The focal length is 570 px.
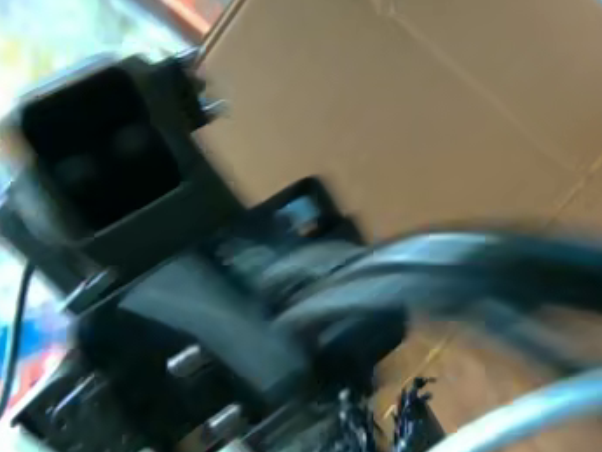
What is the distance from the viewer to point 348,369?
0.116 m

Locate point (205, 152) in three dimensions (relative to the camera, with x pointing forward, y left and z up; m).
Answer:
(0.184, 0.029, 0.023)

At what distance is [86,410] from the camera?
0.269 m

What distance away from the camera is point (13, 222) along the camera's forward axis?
0.258 metres

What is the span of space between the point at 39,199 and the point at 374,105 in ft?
2.459

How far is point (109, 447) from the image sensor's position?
0.275 m

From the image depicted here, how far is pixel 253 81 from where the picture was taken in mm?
873

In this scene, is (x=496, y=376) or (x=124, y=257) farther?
(x=496, y=376)

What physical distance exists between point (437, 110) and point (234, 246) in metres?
0.750

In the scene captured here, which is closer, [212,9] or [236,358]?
[236,358]

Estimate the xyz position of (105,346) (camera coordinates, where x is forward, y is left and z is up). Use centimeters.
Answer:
(17.1, 5.6, -3.5)

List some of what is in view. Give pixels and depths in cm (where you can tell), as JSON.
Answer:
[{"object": "white cable", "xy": [548, 405]}, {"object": "cardboard box", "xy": [444, 89], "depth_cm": 85.9}]

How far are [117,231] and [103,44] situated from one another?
0.788 m

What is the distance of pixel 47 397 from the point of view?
27.5cm

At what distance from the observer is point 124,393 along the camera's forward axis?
0.177 m

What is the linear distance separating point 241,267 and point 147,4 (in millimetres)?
800

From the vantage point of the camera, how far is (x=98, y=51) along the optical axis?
88.2cm

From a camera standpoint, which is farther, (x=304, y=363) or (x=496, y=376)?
(x=496, y=376)
